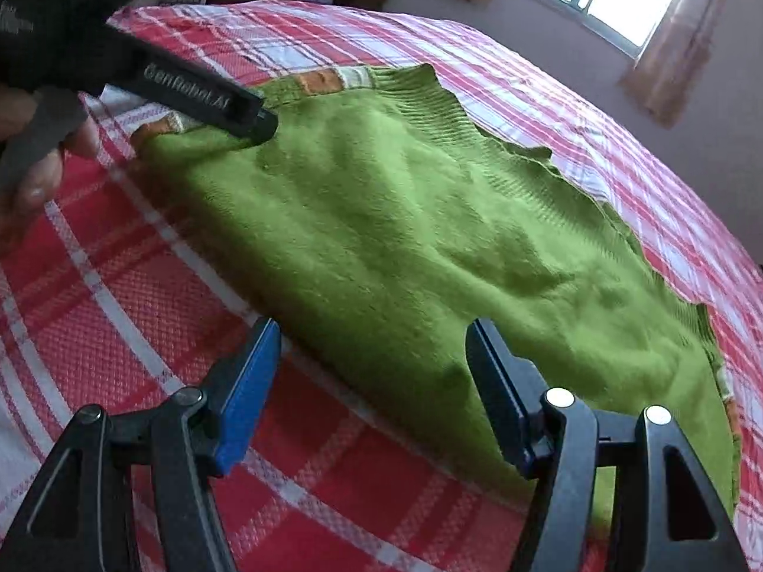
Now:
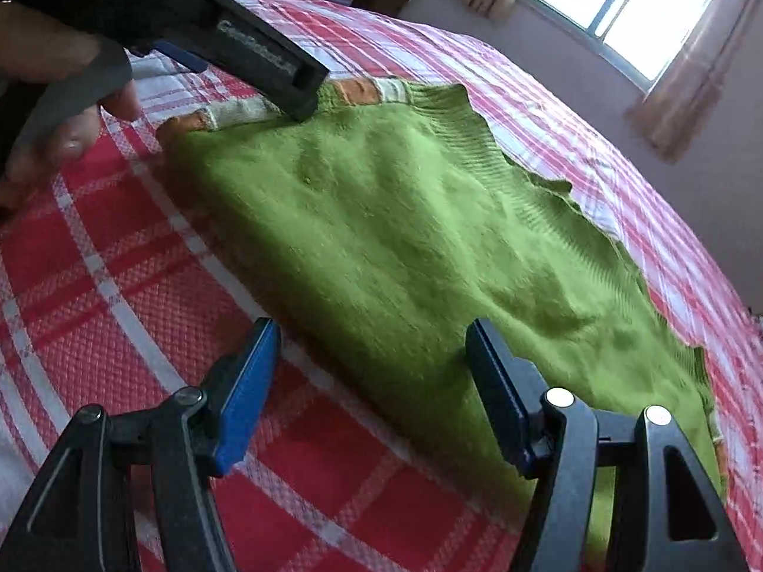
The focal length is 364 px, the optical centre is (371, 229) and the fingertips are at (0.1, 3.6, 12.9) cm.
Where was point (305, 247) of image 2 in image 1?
[261, 225]
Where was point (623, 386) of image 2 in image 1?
[610, 344]
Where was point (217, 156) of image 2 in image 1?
[181, 154]
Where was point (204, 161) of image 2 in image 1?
[169, 159]
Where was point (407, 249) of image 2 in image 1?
[359, 217]
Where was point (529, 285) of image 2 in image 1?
[494, 245]
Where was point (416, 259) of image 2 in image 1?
[368, 226]
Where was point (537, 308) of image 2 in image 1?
[505, 268]
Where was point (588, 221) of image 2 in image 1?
[571, 185]
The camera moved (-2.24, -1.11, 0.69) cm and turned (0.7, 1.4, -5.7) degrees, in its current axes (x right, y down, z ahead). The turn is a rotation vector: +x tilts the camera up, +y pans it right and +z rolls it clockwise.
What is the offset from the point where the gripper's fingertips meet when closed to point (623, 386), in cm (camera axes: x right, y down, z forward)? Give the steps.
Match in image 1: (610, 344)
Lens distortion: too large to triangulate
Depth by eye ~ 15.0 cm
Right of the camera ~ 13.8 cm
Down from the camera ~ 8.6 cm
From the fingertips = (right, down, depth) - fingertips = (13.8, 8.6, 15.0) - (0.1, 3.6, 12.9) = (13.7, 5.0, 2.1) cm
Between the fingers? no
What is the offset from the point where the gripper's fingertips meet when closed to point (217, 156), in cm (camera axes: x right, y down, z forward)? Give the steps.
Match in image 1: (181, 154)
Lens distortion: too large to triangulate
Depth by eye ~ 14.2 cm
Right of the camera ~ -6.5 cm
Down from the camera ~ -3.1 cm
From the fingertips = (right, down, depth) - fingertips = (-6.5, -3.1, 14.2) - (0.1, 3.6, 12.9) = (-6.6, -6.7, 1.3) cm
Between the fingers? no
